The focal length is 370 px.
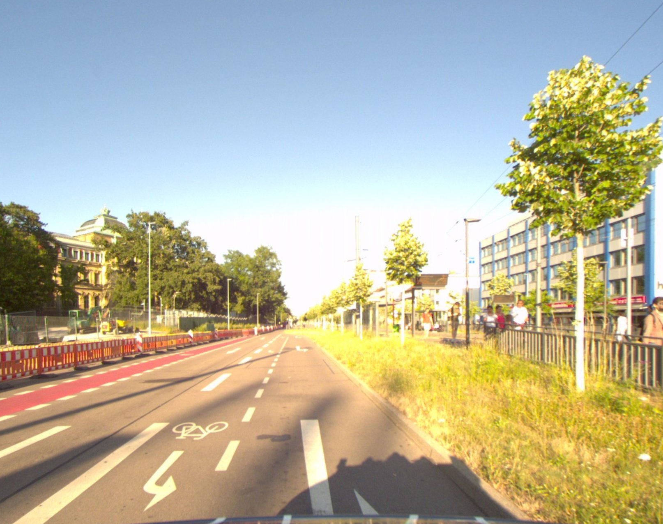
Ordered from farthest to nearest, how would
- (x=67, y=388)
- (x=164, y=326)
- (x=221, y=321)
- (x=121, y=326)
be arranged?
(x=221, y=321) → (x=164, y=326) → (x=121, y=326) → (x=67, y=388)

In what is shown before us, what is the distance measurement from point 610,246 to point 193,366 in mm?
51593

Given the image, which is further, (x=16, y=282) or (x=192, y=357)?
(x=16, y=282)

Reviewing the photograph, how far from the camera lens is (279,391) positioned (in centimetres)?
882

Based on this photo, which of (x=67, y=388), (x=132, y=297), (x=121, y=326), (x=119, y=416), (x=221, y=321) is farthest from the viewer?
(x=132, y=297)

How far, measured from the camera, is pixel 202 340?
33832mm

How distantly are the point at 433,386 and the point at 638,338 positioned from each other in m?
3.54

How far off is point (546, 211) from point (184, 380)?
9.87 m

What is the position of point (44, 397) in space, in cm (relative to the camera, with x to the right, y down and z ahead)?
(-742, 343, 841)

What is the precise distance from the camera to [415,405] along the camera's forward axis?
6450 mm

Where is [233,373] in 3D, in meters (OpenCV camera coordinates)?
(-3.35, 3.80, 11.99)

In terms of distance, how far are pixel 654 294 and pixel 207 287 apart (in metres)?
65.3

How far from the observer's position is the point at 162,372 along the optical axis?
12.8 meters

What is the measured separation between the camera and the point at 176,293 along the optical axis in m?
62.8

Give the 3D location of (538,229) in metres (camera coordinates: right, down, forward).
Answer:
(3.17, -0.43, 6.45)

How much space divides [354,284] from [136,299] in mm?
58386

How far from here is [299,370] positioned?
12436mm

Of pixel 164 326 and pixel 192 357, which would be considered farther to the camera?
pixel 164 326

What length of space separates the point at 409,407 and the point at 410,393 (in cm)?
107

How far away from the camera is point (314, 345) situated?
85.9ft

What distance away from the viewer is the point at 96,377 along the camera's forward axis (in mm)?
11873

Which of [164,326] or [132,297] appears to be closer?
[164,326]

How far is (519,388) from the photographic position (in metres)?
7.16
